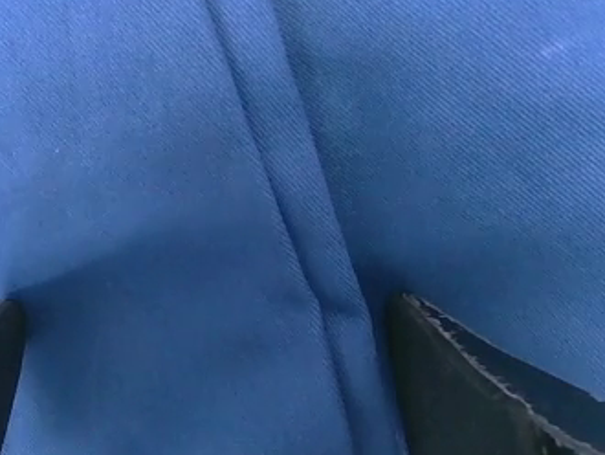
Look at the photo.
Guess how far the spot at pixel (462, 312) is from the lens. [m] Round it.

0.13 metres or so.

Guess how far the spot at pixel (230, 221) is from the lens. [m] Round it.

0.12 metres or so.

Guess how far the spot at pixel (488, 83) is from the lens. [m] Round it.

0.12 metres or so.

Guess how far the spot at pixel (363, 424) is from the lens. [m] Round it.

0.13 metres or so.

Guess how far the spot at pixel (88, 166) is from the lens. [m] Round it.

0.12 metres or so.

